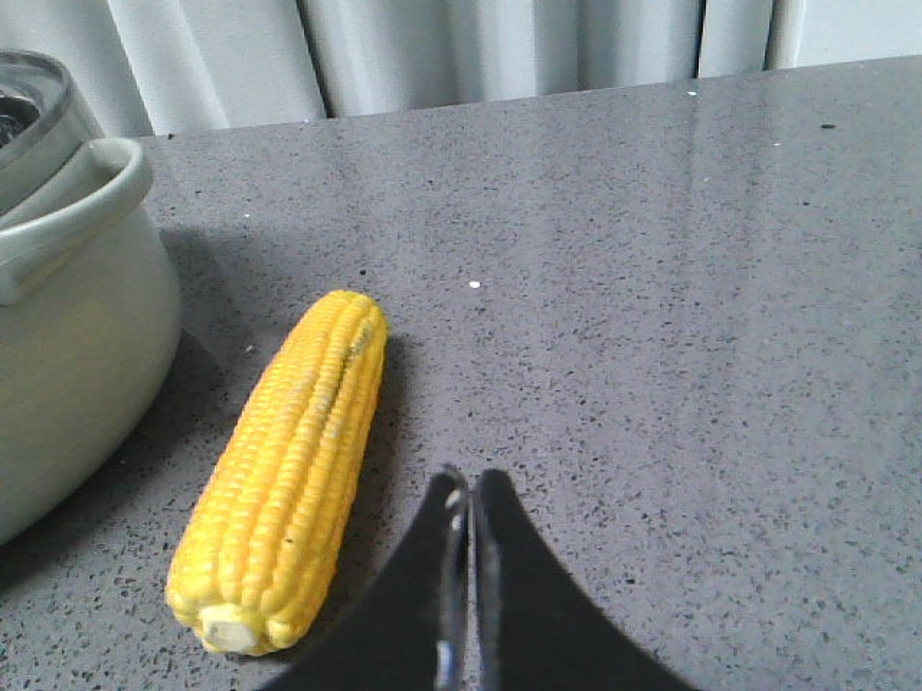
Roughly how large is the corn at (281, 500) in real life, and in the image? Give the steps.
Real size ~ 15.0 cm
Edges: (218, 651), (368, 297)
Size in pixels = sqrt((368 - 218)**2 + (651 - 297)**2) = 384 px
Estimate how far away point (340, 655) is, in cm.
6.7
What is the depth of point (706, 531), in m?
0.24
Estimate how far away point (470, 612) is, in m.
0.22
